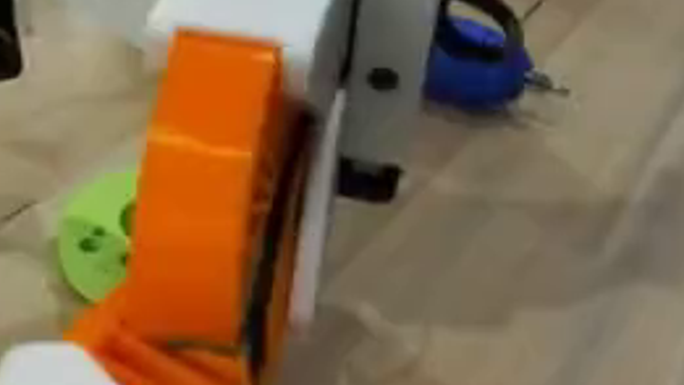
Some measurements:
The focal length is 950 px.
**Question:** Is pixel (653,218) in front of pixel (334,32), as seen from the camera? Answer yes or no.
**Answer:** no

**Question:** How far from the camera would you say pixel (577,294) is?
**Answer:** about 0.448 meters

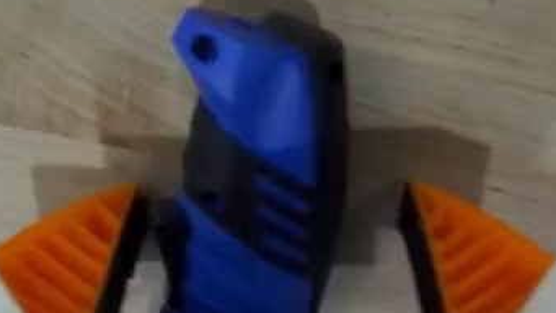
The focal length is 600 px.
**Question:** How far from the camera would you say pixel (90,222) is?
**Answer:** about 0.175 meters

